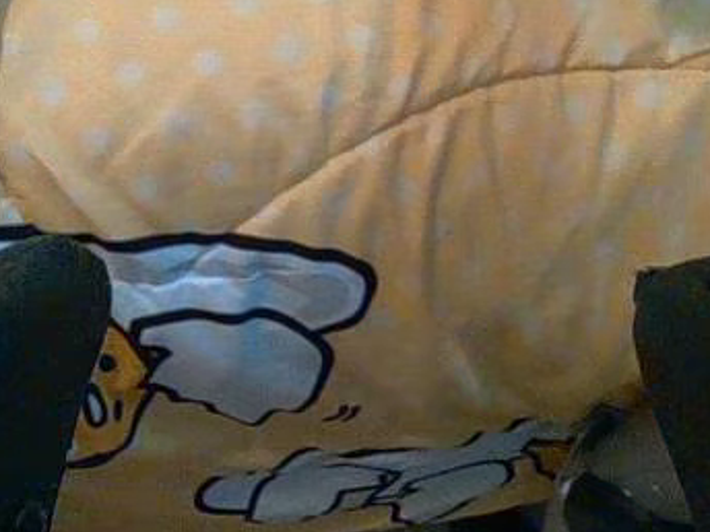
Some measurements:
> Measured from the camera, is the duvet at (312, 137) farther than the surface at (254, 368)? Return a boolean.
False
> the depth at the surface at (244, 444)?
46.5 centimeters.
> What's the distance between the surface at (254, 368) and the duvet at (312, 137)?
11.7 centimeters.
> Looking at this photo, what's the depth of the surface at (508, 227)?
35.8 centimeters.
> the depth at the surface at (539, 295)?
38.3 centimeters.
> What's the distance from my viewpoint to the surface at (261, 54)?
31.8 centimeters.
